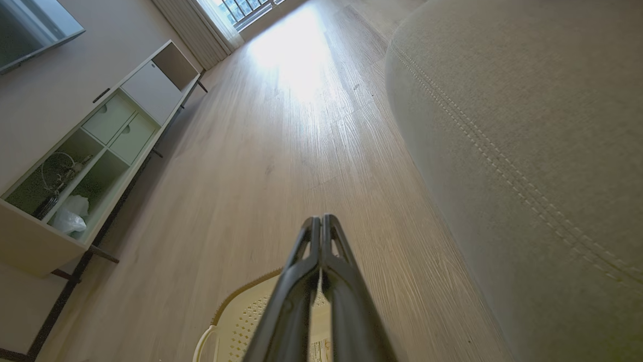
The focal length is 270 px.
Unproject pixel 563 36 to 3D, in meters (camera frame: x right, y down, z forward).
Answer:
(0.186, -0.111, 0.204)

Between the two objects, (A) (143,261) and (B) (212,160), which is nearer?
(A) (143,261)

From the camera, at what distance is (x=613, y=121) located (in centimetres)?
15.2

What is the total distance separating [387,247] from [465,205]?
0.362 m

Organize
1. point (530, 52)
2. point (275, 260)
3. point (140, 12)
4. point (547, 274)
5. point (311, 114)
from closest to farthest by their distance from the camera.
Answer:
point (547, 274) < point (530, 52) < point (275, 260) < point (311, 114) < point (140, 12)

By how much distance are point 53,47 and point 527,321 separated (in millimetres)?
2503

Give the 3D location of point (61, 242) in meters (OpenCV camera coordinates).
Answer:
(-1.036, 0.245, 1.044)

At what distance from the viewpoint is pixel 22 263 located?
1.109m

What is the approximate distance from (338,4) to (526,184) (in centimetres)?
252.0

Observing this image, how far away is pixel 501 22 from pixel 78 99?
7.534 feet

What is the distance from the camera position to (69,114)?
5.281 ft

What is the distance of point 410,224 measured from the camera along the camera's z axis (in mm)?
595

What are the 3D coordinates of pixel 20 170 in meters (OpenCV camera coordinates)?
(-1.216, -0.042, 1.040)

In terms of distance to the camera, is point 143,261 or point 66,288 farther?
point 66,288

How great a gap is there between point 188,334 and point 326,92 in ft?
3.417

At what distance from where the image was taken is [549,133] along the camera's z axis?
17.5 cm

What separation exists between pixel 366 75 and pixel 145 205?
1369 mm

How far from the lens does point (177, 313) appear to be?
31.52 inches

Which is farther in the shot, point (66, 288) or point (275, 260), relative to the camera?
point (66, 288)

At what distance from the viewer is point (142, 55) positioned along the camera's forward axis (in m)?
2.451

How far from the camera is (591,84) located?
17.1 centimetres

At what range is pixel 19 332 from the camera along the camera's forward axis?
3.529 ft

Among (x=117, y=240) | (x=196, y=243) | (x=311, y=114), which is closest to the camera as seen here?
(x=196, y=243)
